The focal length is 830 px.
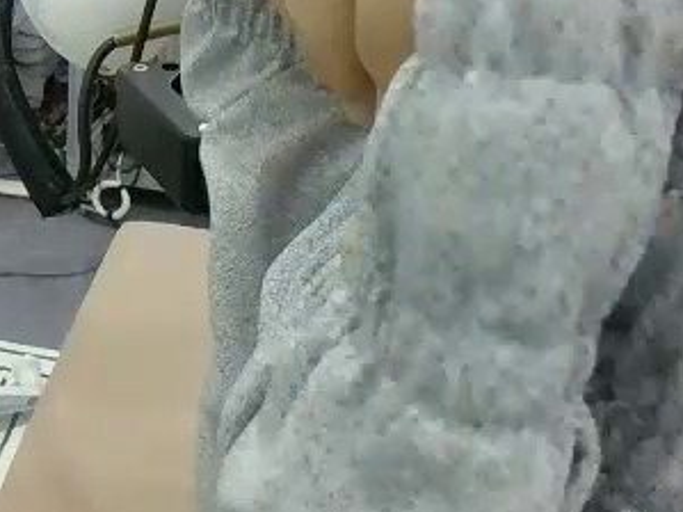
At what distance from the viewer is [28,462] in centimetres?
57.8

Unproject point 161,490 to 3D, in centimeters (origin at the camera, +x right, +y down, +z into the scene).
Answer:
(-13.3, 17.3, 58.2)

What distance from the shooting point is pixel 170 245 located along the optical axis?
2.812 feet

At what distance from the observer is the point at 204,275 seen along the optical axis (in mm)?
820

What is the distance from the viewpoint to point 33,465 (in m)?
0.577

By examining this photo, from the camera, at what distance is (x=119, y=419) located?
2.086 feet

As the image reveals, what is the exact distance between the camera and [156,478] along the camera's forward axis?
1.933 feet

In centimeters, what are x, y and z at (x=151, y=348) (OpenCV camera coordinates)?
(-16.8, 8.3, 71.6)

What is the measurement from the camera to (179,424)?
0.643m

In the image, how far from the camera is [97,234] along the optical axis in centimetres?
243.7

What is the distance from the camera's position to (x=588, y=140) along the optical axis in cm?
6.4

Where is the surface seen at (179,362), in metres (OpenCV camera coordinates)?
(-0.141, 0.093, 0.706)
